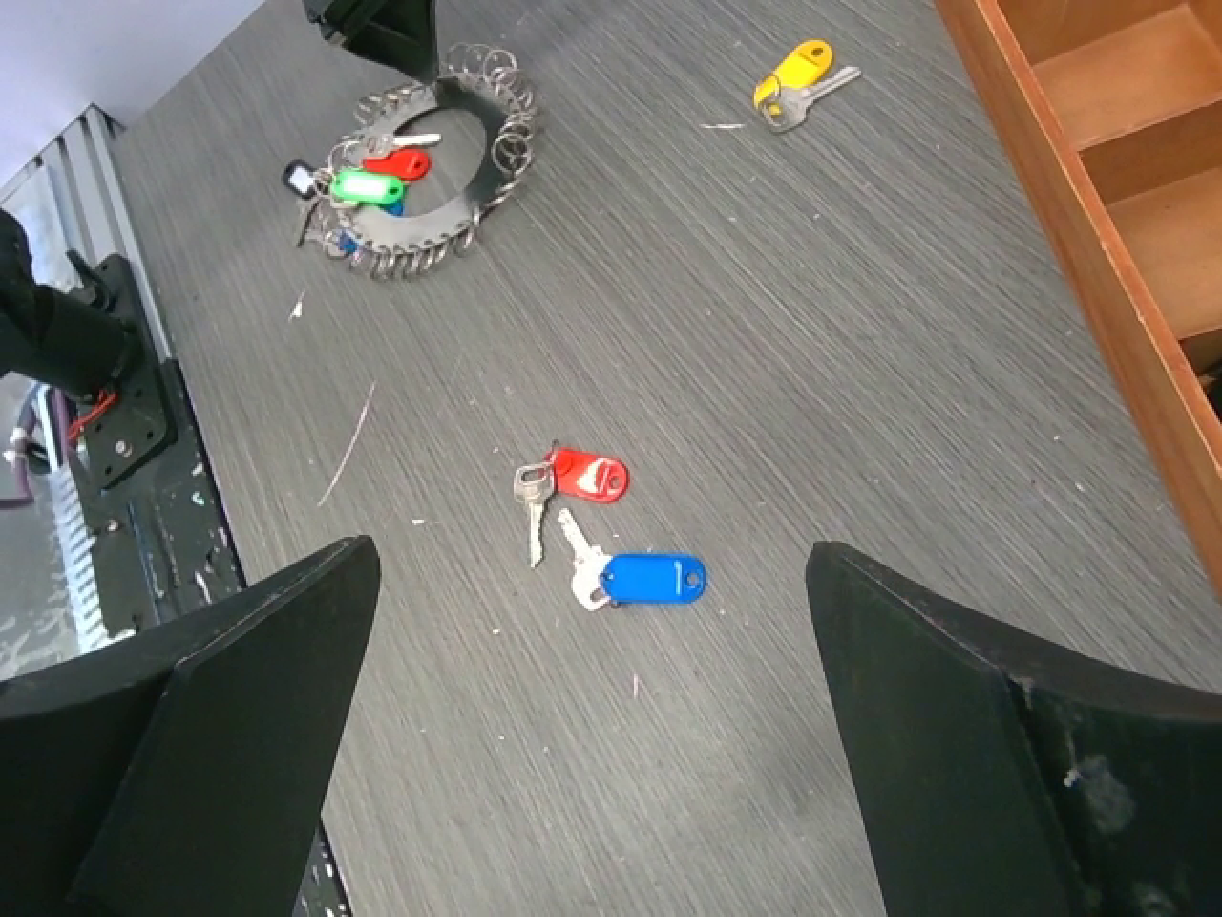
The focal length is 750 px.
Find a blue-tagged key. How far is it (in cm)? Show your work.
Pixel: (634, 577)
Edges: (602, 578), (705, 578)
Span in pixels = 705 - 602 = 103 px
Actual span ~ 4.8 cm
Distance = focal length * actual span / span in pixels = 750 * 4.8 / 103 = 35.0 cm
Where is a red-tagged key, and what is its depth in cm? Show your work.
Pixel: (587, 476)
Edges: (554, 468), (627, 485)
Span in pixels = sqrt((627 - 554)**2 + (485 - 468)**2) = 75 px
Actual span ~ 3.9 cm
Distance = focal length * actual span / span in pixels = 750 * 3.9 / 75 = 39.0 cm
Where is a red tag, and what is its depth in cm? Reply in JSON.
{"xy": [409, 163], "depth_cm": 49.2}
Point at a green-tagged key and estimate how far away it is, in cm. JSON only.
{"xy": [358, 186], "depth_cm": 49.1}
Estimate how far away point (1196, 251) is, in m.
0.296
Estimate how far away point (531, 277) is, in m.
0.427
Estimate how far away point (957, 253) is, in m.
0.337
